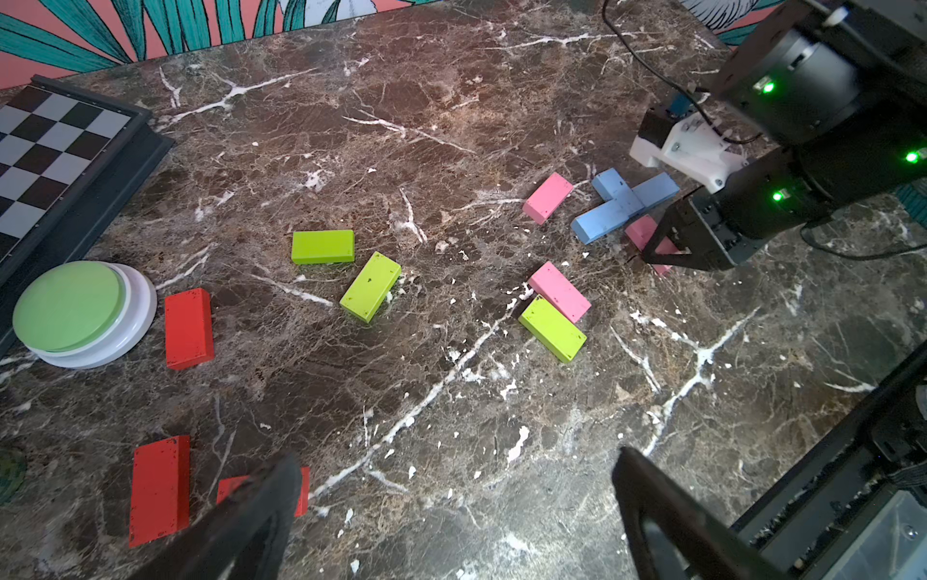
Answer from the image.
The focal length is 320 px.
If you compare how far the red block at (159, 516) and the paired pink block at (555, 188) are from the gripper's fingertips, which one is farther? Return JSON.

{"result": "paired pink block"}

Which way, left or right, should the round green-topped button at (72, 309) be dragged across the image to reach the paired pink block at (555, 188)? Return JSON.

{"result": "right"}

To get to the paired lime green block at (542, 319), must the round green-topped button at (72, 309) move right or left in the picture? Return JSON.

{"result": "right"}

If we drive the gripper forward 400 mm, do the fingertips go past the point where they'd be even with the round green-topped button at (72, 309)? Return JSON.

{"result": true}

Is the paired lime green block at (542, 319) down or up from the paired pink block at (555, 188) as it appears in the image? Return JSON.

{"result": "down"}

